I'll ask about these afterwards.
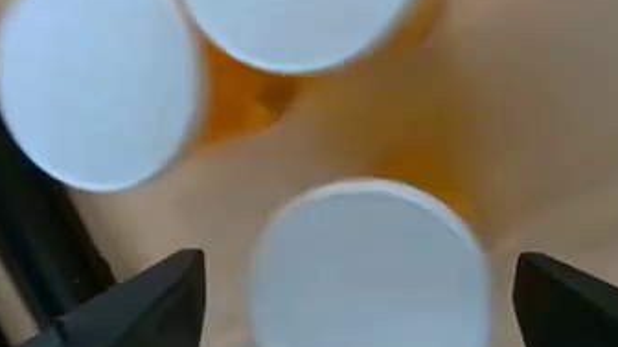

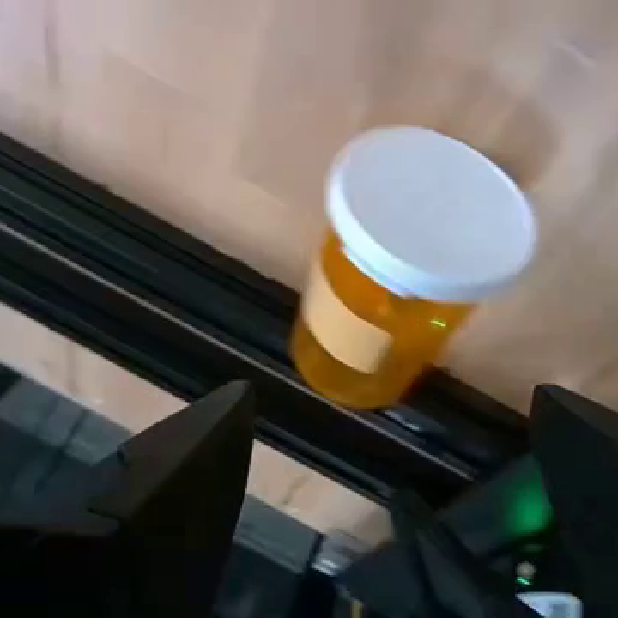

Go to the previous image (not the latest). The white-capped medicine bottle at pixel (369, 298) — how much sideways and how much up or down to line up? Left 1 millimetre and down 1 millimetre.
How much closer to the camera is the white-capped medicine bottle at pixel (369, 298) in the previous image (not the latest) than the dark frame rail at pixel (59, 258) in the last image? 96 millimetres.
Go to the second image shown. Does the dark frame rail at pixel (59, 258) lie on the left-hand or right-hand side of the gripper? Left.
